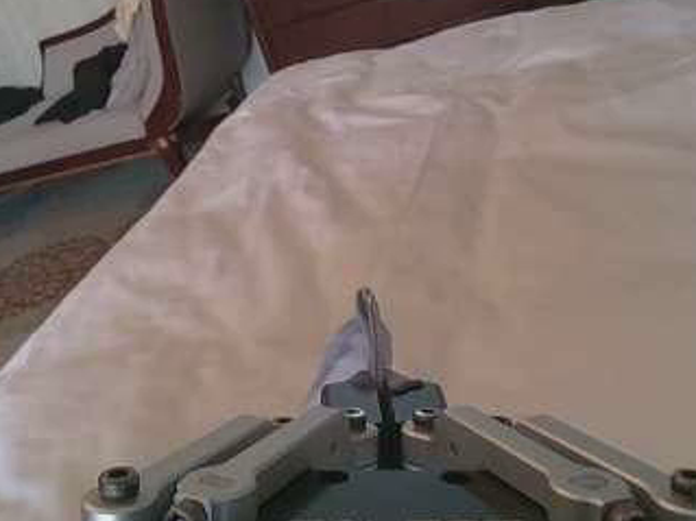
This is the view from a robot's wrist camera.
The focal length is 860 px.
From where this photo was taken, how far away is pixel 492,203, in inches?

33.2 inches.

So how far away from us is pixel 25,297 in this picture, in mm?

2859 millimetres.

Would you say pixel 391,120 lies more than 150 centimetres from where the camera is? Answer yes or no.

No.

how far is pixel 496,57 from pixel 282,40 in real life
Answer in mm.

1937 millimetres.

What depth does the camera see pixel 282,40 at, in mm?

3100 millimetres.

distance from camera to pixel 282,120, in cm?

132.8 centimetres.

